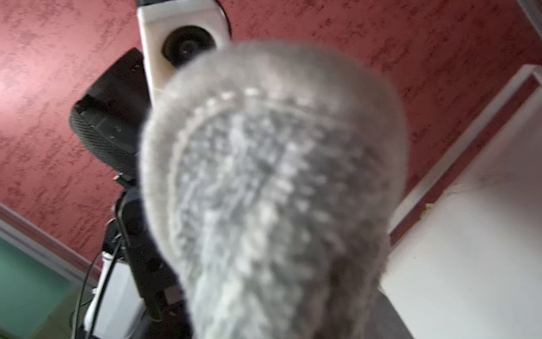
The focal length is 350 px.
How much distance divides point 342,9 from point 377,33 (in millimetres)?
87

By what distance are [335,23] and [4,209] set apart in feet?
2.420

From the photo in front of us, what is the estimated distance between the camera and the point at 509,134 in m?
0.266

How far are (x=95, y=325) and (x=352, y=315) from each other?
43.8cm

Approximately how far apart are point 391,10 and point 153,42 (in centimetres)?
64.1

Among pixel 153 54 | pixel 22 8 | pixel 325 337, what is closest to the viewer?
pixel 325 337

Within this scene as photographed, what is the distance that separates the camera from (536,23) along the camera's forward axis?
68.2 centimetres

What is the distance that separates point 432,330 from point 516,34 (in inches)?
28.48

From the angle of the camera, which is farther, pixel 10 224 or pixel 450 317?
pixel 10 224

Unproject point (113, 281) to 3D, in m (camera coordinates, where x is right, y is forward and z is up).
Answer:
(-0.154, 0.367, -0.099)

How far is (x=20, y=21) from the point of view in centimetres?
60.9

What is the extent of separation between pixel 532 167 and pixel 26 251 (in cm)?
85.6

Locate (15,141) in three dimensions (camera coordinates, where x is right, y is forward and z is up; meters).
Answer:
(-0.481, 0.687, 0.054)

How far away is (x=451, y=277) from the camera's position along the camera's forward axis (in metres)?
0.241

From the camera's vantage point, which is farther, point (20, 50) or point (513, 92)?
point (20, 50)

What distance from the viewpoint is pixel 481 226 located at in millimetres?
243

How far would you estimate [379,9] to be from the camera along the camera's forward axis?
0.651m

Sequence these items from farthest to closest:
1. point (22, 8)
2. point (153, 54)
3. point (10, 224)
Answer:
point (10, 224), point (22, 8), point (153, 54)

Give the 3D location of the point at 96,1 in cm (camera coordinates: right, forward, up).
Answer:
(-30.7, 60.7, 27.8)

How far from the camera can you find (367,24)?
26.01 inches

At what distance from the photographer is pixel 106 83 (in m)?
0.220

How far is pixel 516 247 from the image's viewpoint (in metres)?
0.217

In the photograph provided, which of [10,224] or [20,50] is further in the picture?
[10,224]
